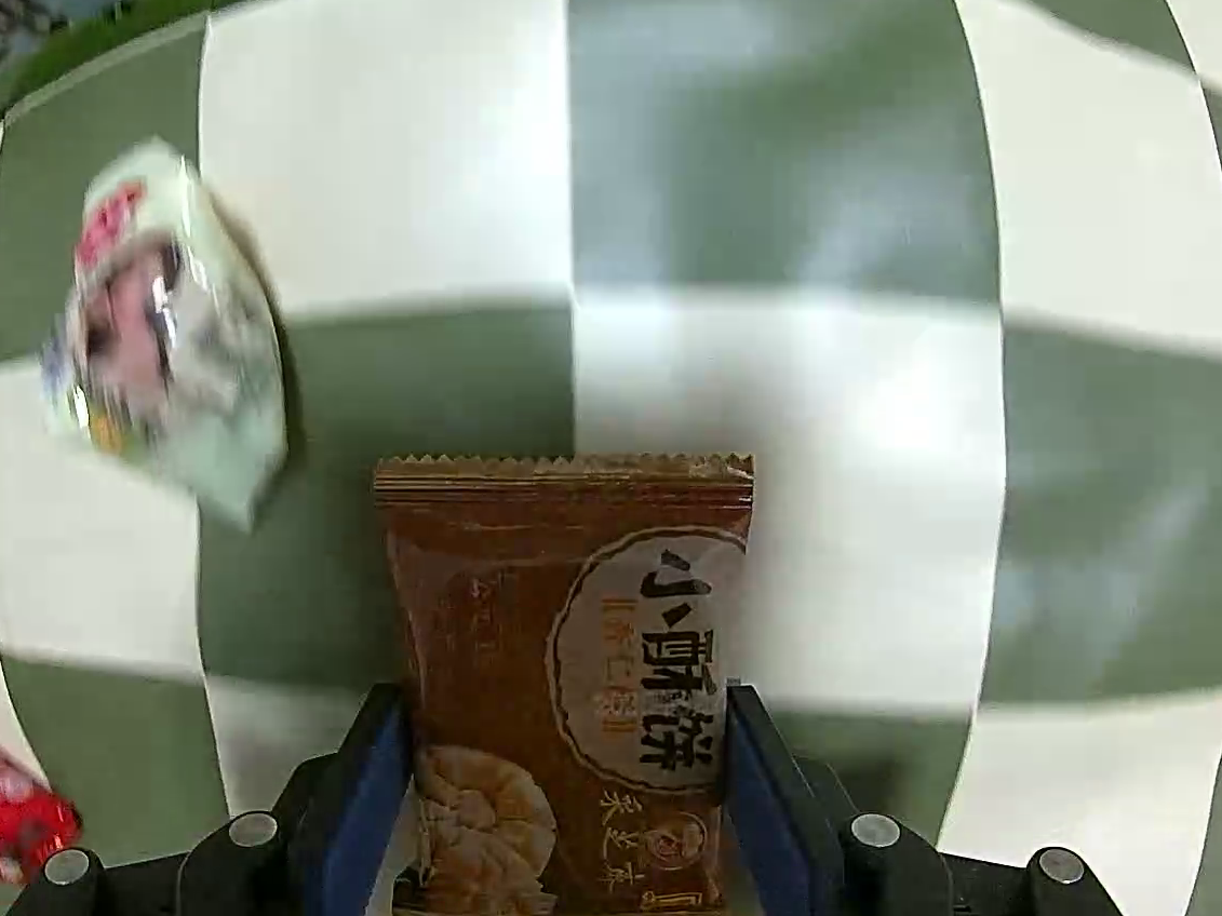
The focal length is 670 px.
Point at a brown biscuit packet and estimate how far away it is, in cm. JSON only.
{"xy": [563, 592], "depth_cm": 10.3}
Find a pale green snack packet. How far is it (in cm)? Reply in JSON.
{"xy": [161, 358], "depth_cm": 11.0}
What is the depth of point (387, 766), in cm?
9.8
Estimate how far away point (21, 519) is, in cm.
12.9
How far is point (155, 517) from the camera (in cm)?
12.5
